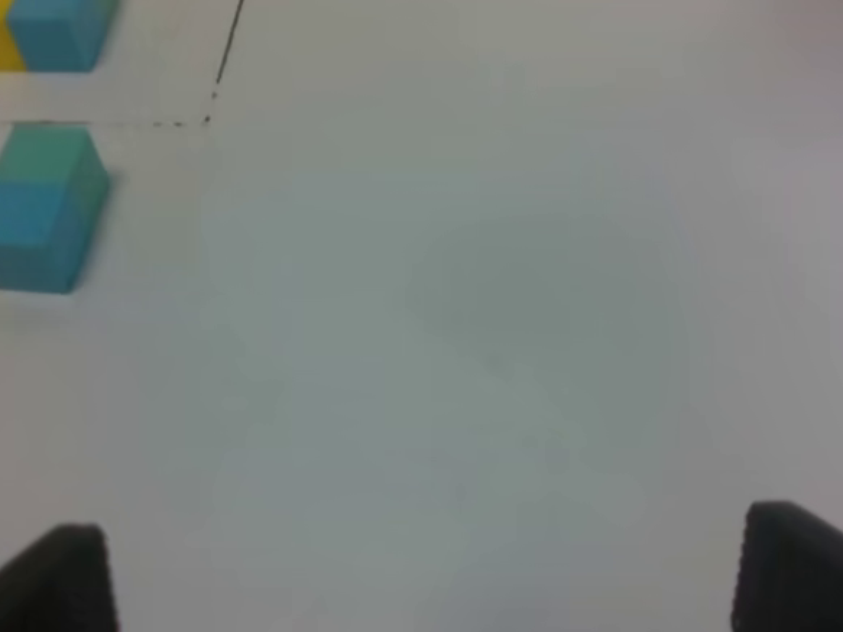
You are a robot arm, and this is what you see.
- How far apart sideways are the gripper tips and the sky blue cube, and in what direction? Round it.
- Left 16cm.
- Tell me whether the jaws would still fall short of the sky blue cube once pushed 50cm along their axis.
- No.
